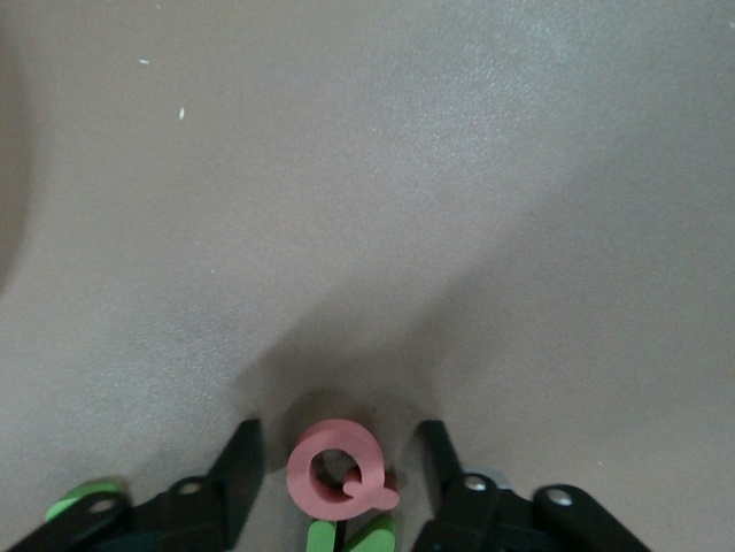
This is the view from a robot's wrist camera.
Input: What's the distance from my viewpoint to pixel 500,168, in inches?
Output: It's roughly 5.6 inches from the lens.
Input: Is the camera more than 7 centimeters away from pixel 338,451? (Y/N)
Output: Y.
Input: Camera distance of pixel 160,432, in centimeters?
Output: Somewhere near 15.3 centimeters.
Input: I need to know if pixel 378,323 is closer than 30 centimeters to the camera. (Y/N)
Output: Y.
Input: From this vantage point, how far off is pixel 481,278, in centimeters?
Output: That's 14.5 centimeters.
